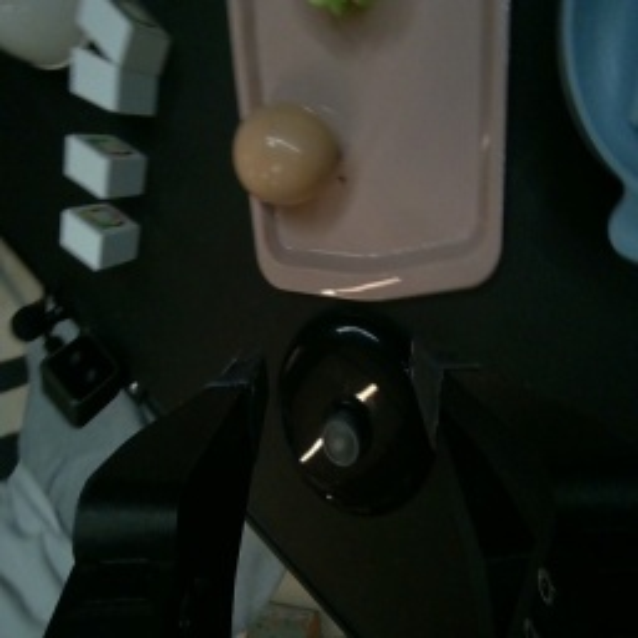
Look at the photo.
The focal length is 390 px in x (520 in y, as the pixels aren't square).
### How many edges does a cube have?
A cube has twelve edges.

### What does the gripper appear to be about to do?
It appears to be about to grasp the shiny black oval object with a knob.

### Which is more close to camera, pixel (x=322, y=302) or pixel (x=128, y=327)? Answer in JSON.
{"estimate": "pixel (x=322, y=302)"}

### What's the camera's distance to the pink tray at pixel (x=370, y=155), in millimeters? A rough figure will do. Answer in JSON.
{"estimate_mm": 243}

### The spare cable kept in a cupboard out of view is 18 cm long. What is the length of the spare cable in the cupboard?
18 cm

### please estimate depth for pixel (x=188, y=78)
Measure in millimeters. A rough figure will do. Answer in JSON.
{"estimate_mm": 284}

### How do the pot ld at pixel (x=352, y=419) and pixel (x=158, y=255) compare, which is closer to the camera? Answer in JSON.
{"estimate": "pot ld at pixel (x=352, y=419)"}

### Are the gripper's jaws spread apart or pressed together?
The gripper's jaws are spread apart.

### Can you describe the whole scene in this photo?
A dark gripper reaches over a black tabletop, with a shiny black oval object that has a knob between its jaws. Beyond it is a pink tray with a rounded tan object and a bit of something green, with small white blocks to the left and part of a blue container to the right. Some pale fabric and a small black device are at the lower left.

